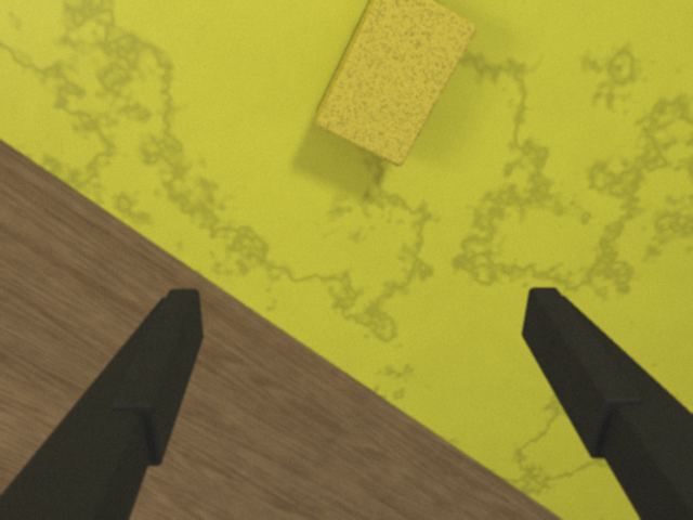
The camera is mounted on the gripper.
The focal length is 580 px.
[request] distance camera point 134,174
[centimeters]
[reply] 41.0 cm
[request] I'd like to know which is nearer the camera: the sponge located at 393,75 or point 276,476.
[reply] the sponge located at 393,75
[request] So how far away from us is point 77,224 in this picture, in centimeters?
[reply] 115.7 cm
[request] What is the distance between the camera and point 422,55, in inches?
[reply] 13.7 in
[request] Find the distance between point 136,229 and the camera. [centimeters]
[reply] 42.7 cm
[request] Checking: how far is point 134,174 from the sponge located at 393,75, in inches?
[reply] 7.6 in
